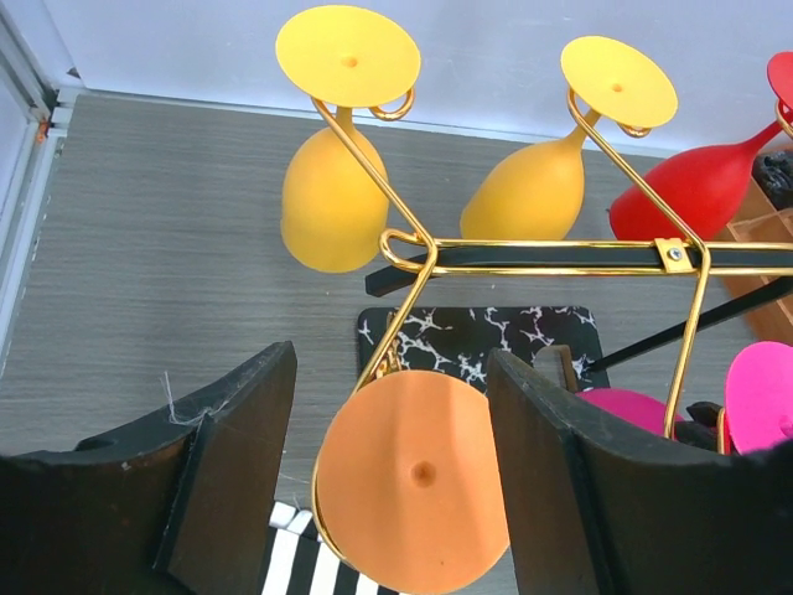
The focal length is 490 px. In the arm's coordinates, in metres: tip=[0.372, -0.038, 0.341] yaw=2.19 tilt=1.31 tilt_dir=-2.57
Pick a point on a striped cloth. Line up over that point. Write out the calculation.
Striped cloth: at (304, 567)
Spot straight below the gripper: (372, 383)
Error right in the image ≈ -0.013 m
Error up in the image ≈ -0.083 m
Image right, in the arm's axes = (cos(yaw), sin(yaw)) = (cos(2.19), sin(2.19)) = (-0.580, 0.814)
Image up, in the arm's axes = (-sin(yaw), cos(yaw)) = (-0.814, -0.580)
Move = error right × image right + error up × image up = -0.013 × (-0.580, 0.814) + (-0.083) × (-0.814, -0.580) = (0.075, 0.038) m
Goal = tip + move = (0.372, -0.038) + (0.075, 0.038) = (0.447, 0.000) m
Distance to move = √(0.075² + 0.038²) = 0.084 m
Lined up before moving (within 0.02 m)? 0.084 ≥ 0.02, so no
